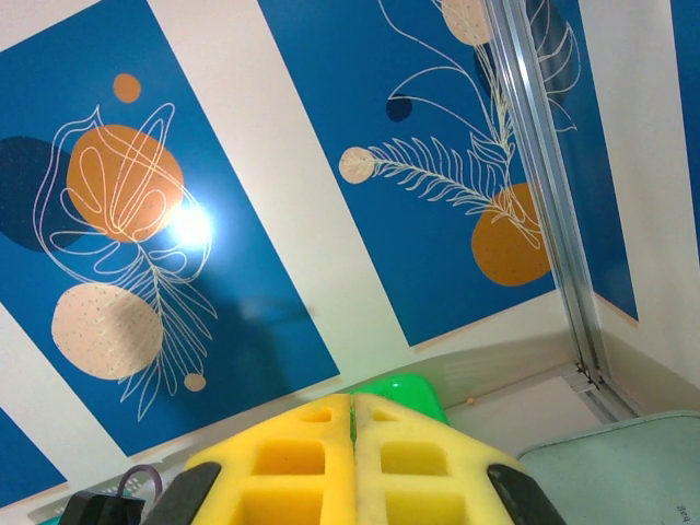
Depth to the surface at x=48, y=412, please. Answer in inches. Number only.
28.3

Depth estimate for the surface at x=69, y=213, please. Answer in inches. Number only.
23.8

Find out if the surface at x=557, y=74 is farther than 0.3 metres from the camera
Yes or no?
Yes.

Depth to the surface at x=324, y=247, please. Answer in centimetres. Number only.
64.0

